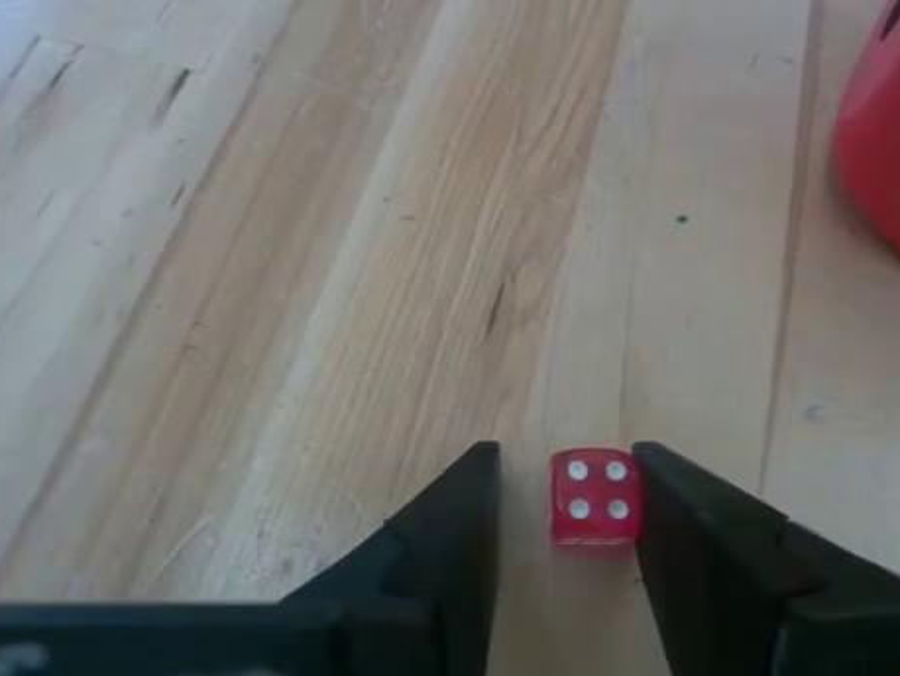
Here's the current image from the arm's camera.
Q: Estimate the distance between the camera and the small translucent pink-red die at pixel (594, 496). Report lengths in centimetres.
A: 9.9 centimeters
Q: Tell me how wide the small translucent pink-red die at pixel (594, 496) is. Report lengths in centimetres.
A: 1.3 centimeters
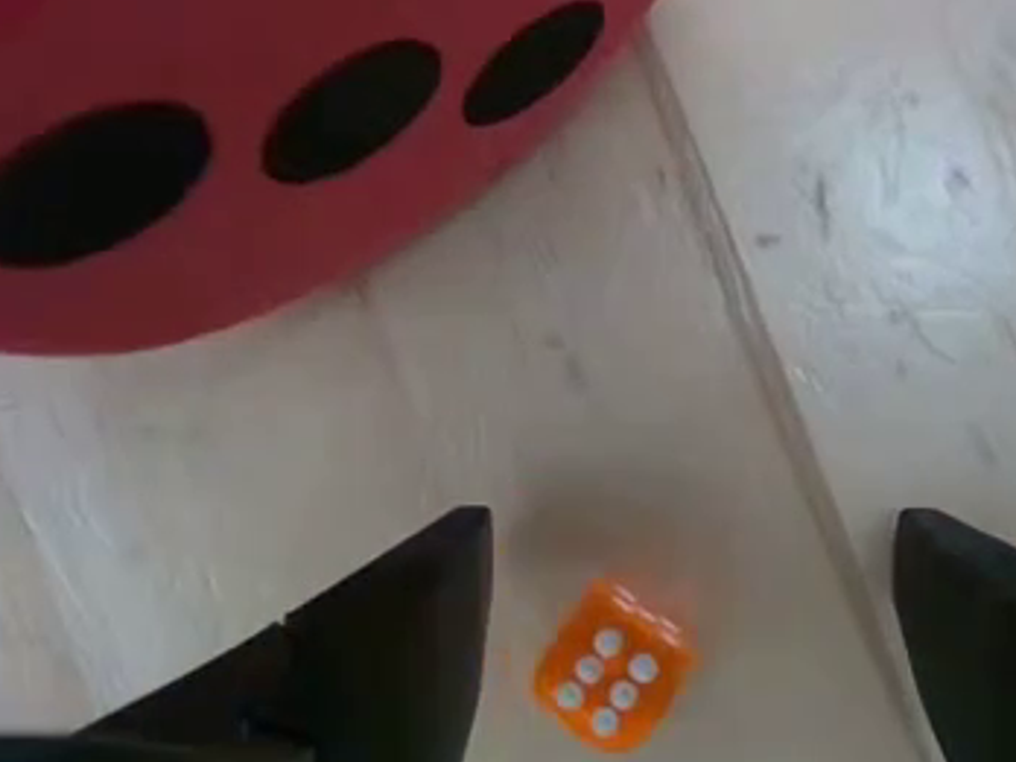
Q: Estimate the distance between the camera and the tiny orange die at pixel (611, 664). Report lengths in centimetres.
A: 10.9 centimeters
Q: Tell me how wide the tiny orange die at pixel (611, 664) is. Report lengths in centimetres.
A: 1.5 centimeters
